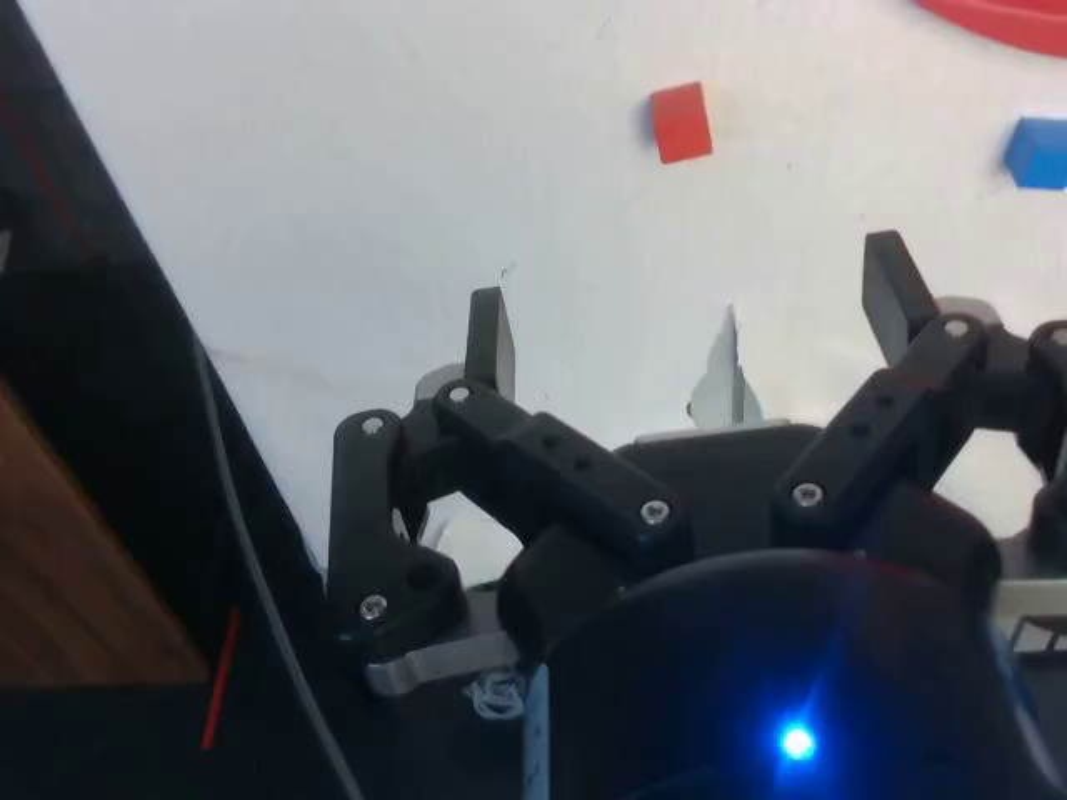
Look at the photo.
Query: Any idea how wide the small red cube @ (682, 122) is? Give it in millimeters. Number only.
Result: 29
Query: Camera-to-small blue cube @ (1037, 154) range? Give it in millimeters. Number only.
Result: 571
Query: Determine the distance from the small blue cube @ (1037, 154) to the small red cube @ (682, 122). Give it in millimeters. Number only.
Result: 201
